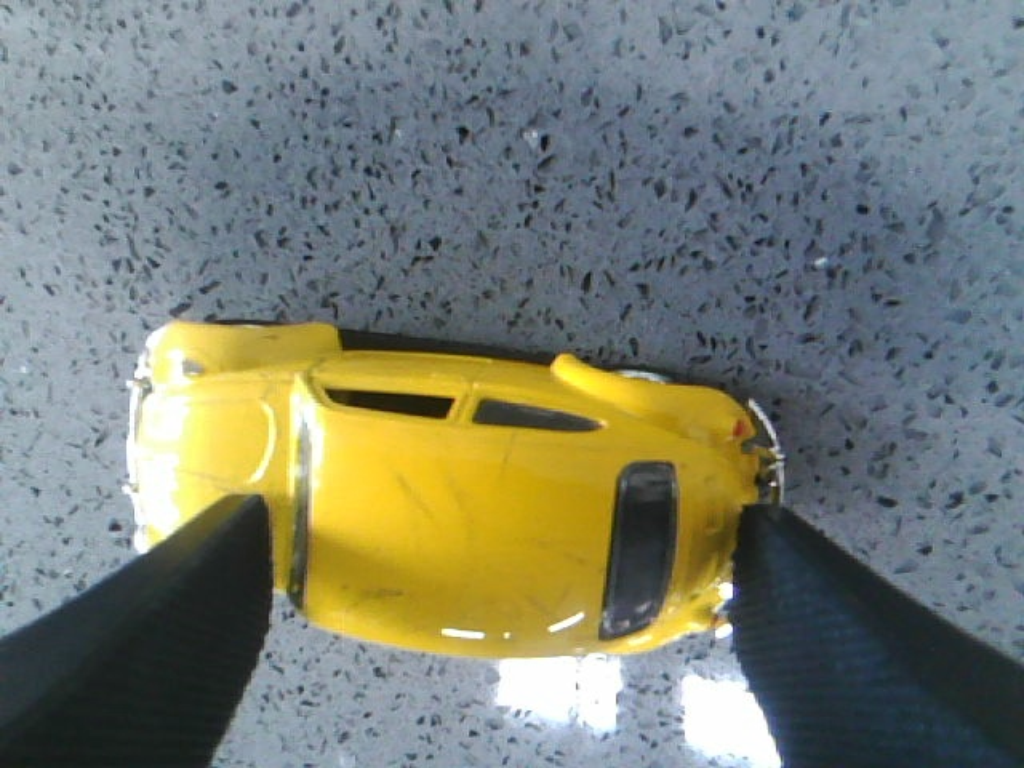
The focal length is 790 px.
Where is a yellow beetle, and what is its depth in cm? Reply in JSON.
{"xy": [474, 504], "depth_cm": 10.5}
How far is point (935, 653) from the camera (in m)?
0.076
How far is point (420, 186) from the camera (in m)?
0.139
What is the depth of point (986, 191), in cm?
12.6
